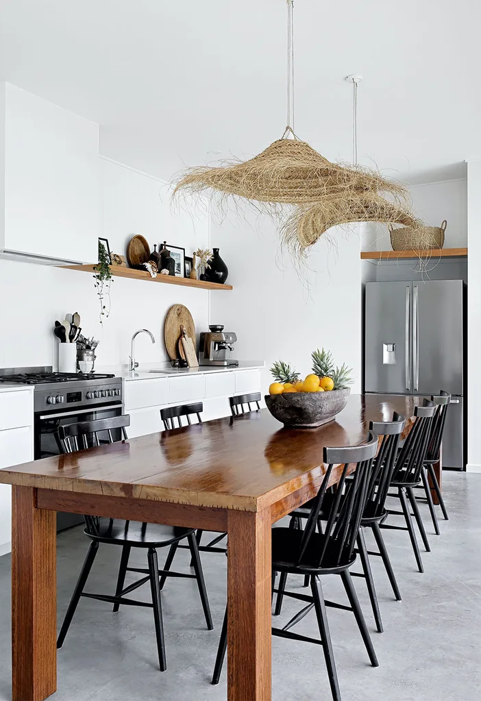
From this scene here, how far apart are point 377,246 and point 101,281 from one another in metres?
3.01

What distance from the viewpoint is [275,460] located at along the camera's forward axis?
222 centimetres

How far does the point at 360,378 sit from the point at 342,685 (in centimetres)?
418

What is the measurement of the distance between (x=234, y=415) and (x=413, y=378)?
8.69 ft

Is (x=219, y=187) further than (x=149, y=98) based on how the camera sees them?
No

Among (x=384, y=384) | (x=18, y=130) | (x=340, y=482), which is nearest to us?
(x=340, y=482)

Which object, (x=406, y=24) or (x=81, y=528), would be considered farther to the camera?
(x=81, y=528)

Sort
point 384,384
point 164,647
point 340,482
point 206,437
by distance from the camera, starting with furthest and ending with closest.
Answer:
point 384,384 → point 206,437 → point 164,647 → point 340,482

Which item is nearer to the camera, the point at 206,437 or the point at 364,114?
the point at 206,437

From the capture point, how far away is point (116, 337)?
215 inches

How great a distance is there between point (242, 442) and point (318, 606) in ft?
2.71

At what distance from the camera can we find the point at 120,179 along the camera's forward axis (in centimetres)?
543

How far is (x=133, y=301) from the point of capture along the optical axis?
223 inches

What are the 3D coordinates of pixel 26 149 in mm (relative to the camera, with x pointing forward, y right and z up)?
(3840, -1336, 1254)

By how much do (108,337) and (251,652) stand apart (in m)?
3.95

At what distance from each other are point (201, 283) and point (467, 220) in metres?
2.61

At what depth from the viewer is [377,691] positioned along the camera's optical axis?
2.07m

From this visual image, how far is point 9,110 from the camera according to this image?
12.2 feet

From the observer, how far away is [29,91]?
384 centimetres

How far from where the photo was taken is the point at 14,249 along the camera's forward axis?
12.4ft

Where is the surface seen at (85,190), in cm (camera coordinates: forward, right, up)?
(435, -109, 113)

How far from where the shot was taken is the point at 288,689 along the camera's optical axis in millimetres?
2102

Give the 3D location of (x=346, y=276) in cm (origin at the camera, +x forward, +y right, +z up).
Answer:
(615, 106, 74)
